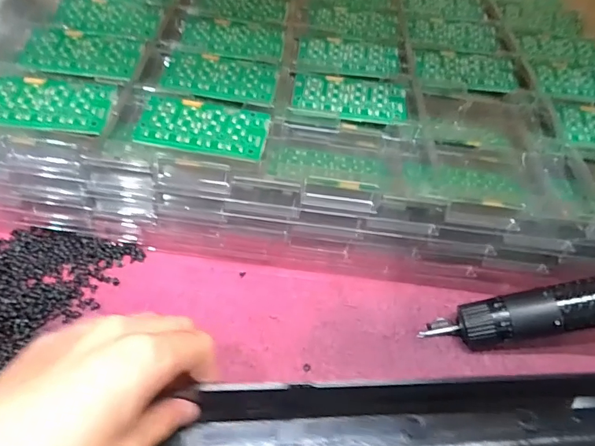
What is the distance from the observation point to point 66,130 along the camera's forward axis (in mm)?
313

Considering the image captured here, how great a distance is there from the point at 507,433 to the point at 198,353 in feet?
0.701

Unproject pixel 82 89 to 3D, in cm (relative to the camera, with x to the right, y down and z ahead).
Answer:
(-16.2, -10.1, 33.3)

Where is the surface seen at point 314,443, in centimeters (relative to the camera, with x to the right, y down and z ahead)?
(1.1, 13.8, 28.1)

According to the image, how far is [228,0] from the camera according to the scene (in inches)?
18.43

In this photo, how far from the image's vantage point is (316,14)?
47.3cm

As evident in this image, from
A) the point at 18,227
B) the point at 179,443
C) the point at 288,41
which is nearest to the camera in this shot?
the point at 179,443

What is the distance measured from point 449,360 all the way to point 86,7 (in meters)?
0.438

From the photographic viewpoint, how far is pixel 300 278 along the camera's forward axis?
0.355 metres

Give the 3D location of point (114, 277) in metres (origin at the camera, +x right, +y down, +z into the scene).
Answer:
(-0.139, 0.041, 0.334)

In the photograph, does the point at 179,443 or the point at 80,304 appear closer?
the point at 179,443

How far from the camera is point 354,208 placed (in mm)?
315

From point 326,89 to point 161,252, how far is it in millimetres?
195

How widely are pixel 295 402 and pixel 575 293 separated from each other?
0.674 ft

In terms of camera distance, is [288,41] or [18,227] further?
[288,41]

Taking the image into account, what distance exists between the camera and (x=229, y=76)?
14.89 inches

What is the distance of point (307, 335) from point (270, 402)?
5.7 centimetres

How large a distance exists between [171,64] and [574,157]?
339 mm

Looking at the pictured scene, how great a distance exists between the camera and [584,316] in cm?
31.2

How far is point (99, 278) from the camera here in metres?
0.332

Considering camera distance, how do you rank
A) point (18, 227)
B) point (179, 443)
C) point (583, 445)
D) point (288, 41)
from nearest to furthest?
point (179, 443) → point (583, 445) → point (18, 227) → point (288, 41)

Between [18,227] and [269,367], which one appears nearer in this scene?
[269,367]

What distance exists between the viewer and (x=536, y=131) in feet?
1.319
